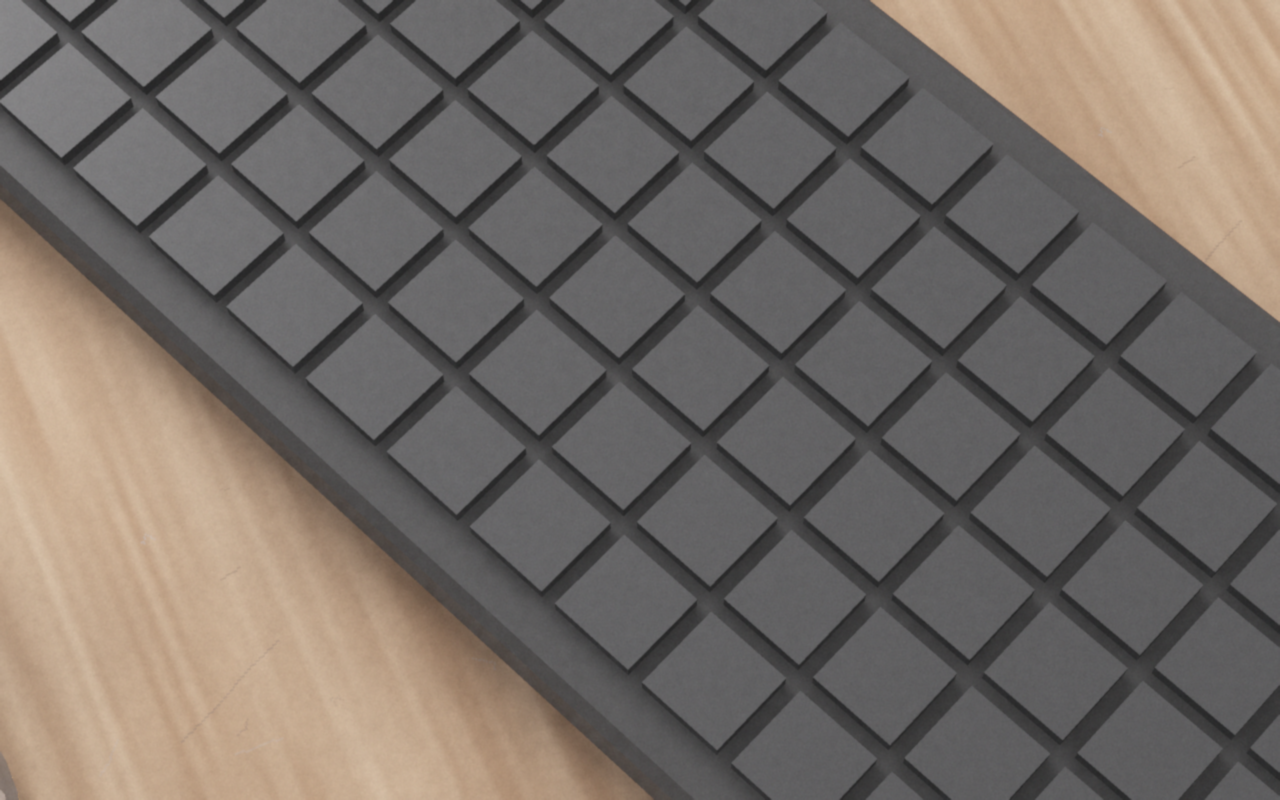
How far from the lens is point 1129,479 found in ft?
1.427

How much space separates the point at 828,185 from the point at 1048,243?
0.038 metres

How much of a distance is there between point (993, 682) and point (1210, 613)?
37 millimetres

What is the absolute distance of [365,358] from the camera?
443 mm

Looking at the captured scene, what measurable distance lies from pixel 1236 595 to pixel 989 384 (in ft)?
0.171

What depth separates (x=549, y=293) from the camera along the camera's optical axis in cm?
45.1

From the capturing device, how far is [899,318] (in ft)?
1.472

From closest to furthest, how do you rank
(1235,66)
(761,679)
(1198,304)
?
(761,679) → (1198,304) → (1235,66)

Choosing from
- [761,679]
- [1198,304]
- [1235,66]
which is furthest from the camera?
[1235,66]

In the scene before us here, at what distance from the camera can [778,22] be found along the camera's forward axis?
46.9 cm

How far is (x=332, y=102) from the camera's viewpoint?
0.463 metres

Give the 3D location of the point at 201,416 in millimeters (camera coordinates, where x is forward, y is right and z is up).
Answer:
(458, -75, -3)

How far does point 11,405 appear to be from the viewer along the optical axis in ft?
1.505

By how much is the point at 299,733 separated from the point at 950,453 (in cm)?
11.5

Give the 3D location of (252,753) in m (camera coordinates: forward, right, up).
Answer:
(0.434, -0.063, -0.057)

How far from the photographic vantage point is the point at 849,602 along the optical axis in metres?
0.427

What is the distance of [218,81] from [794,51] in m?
0.100

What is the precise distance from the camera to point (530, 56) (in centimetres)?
46.6

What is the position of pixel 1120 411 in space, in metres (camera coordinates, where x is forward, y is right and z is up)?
(0.440, 0.079, -0.002)

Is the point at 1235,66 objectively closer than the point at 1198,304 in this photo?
No

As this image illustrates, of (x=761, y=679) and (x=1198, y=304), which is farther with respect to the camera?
(x=1198, y=304)

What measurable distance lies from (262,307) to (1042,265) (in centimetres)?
13.1
